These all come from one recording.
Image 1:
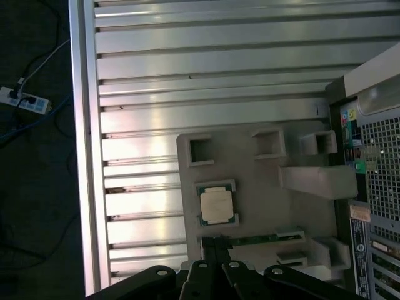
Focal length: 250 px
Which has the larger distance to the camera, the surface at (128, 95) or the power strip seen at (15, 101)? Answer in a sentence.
Of the surface at (128, 95) and the power strip seen at (15, 101), the one farther from the camera is the power strip seen at (15, 101).
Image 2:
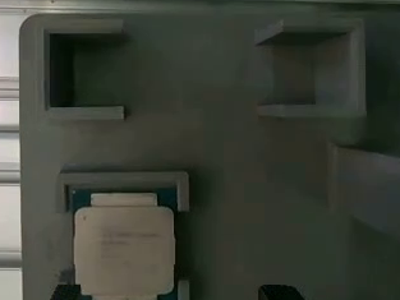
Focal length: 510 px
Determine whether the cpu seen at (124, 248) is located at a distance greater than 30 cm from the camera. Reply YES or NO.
NO
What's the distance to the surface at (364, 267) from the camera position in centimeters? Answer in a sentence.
Seen from the camera, the surface at (364, 267) lies at a depth of 25.0 cm.
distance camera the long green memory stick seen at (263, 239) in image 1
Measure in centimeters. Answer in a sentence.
The camera sees the long green memory stick seen at (263, 239) in image 1 at a depth of 34.1 cm.
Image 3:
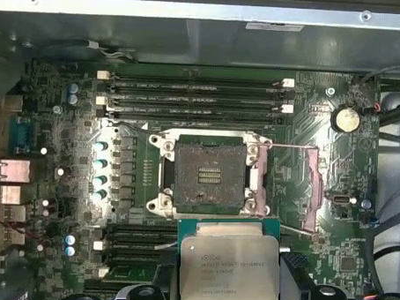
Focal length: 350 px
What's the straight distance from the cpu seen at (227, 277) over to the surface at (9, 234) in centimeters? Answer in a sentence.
The 3D distance between the cpu seen at (227, 277) and the surface at (9, 234) comes to 20.9 cm.
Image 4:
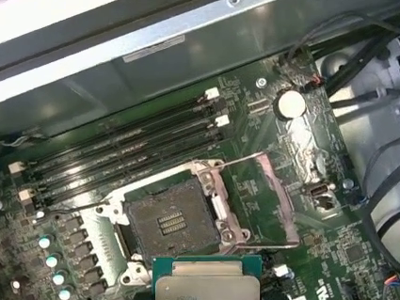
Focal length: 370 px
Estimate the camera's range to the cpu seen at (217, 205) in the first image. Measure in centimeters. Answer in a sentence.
Looking through the camera, the cpu seen at (217, 205) in the first image is about 33.5 cm away.
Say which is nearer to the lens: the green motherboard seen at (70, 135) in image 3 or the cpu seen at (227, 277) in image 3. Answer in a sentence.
Of the green motherboard seen at (70, 135) in image 3 and the cpu seen at (227, 277) in image 3, the lower depth value goes to the cpu.
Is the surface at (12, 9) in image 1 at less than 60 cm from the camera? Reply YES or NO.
NO
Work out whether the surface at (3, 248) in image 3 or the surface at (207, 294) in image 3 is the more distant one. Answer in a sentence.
Comparing how far the surface at (3, 248) in image 3 and the surface at (207, 294) in image 3 are from the camera, the farther is the surface at (3, 248) in image 3.
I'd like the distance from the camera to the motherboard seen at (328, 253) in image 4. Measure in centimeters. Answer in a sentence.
As far as I can tell, the motherboard seen at (328, 253) in image 4 is 28.6 cm from the camera.
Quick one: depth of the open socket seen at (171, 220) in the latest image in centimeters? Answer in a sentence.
The camera sees the open socket seen at (171, 220) in the latest image at a depth of 27.5 cm.
